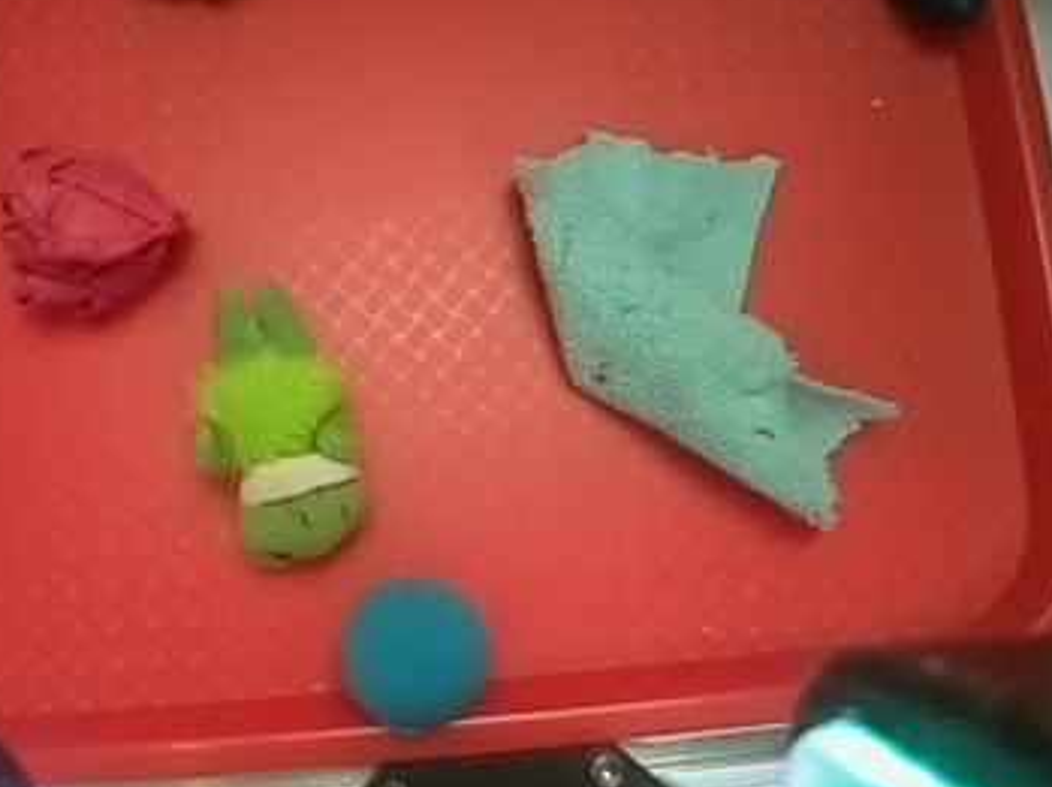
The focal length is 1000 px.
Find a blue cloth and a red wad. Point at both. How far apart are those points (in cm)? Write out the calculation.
Blue cloth: pixel (682, 315), depth ≈ 28.7 cm
Red wad: pixel (88, 230), depth ≈ 27.4 cm
Offset in the image plane ≈ 16.9 cm
Depth offset = 28.7 − 27.4 = 1.3 cm
Straight-line distance = √(offset in the image plane² + depth offset²) = √(16.9² + 1.3²) = 16.9 cm
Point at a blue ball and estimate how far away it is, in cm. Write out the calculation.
Pixel: (417, 652)
Edge pixels: (415, 580), (415, 734)
Span in the image = 734 − 580 = 154 px
Actual span ≈ 4.2 cm
Distance = focal length × actual span ÷ span in the image = 1000 × 4.2 ÷ 154 = 27.3 cm
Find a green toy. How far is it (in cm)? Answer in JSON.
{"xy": [278, 435], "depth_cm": 27.3}
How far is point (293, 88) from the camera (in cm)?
31.4
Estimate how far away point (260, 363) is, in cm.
27.6
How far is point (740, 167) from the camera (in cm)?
30.5
